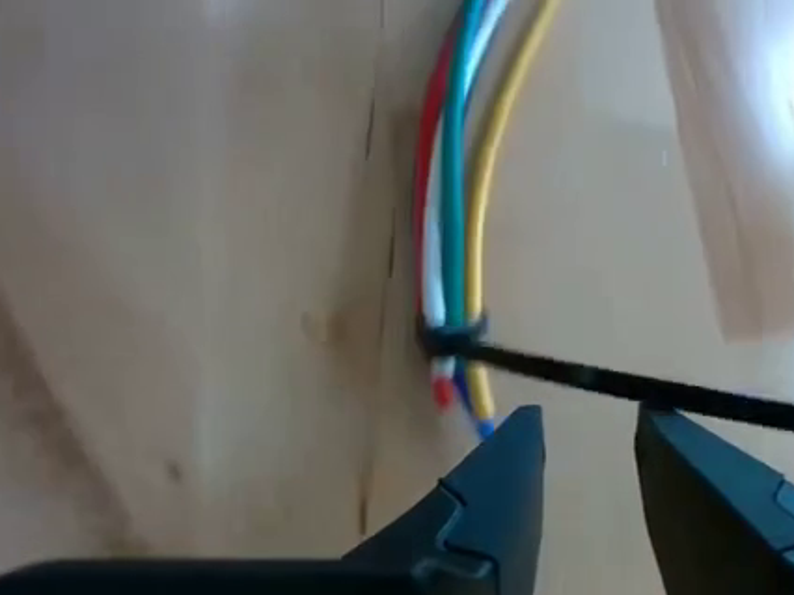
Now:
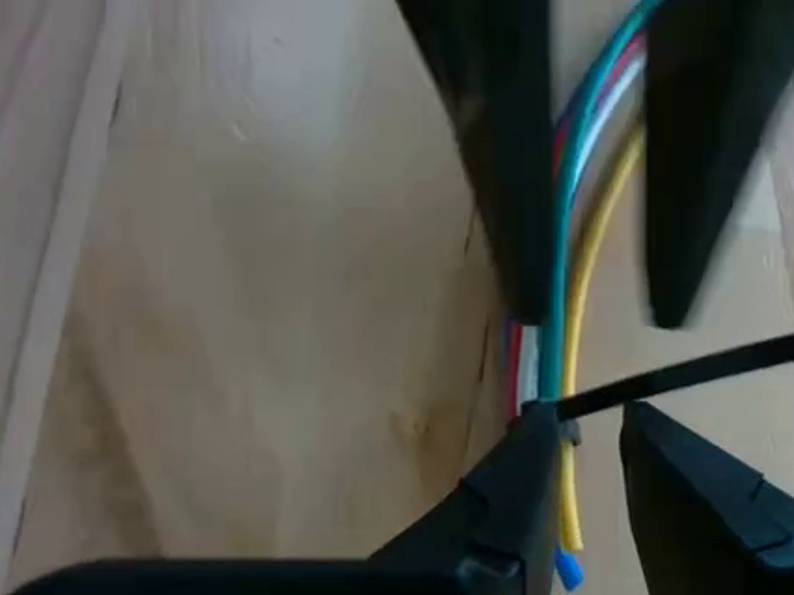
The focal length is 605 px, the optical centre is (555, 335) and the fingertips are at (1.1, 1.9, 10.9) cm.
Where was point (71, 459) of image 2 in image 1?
out of view
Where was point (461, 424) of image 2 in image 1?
[374, 319]
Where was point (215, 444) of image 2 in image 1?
[124, 351]
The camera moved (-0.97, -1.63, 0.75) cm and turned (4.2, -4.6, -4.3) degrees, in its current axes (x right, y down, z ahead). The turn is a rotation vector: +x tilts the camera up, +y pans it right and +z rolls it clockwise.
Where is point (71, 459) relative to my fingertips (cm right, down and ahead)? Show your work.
Same point in image 1: out of view, so can't triangulate
Depth by eye ≈ 11.5 cm
Right of the camera = (x - centre x) × depth / focal length = (71 - 555) × 11.5 / 605 = -9.2 cm
Down from the camera = (y - centre y) × depth / focal length = (459 - 335) × 11.5 / 605 = 2.4 cm
From the fingertips = (right, down, depth) - fingertips = (-9.2, 2.4, 11.5) - (1.1, 1.9, 10.9) = (-10.3, 0.5, 0.6) cm
Between the fingers? no
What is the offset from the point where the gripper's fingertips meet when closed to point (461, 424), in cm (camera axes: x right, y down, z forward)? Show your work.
Same point in image 1: (374, 319)
Lens distortion: small
Corrected for the turn = (374, 319) rotated by (-4.2, 4.6, 4.3) degrees = (426, 352)
Disparity in y = 352 - 424 = -72 px
Pixels from centre = 352 - 335 = 17 px
Depth = (focal length × move down - pixels from centre × move ahead) / disparity = (605 × (-1.63) - 17 × 0.75) / (-72) = (-986.15 - 12.75) / (-72) = -998.9 / (-72) = 13.9 cm
Right of the camera = (x - centre x) × depth / focal length = (461 - 555) × 13.9 / 605 = -2.2 cm
Down from the camera = (y - centre y) × depth / focal length = (424 - 335) × 13.9 / 605 = 2.0 cm
From the fingertips = (right, down, depth) - fingertips = (-2.2, 2.0, 13.9) - (1.1, 1.9, 10.9) = (-3.3, 0.1, 3.0) cm
Between the fingers? no
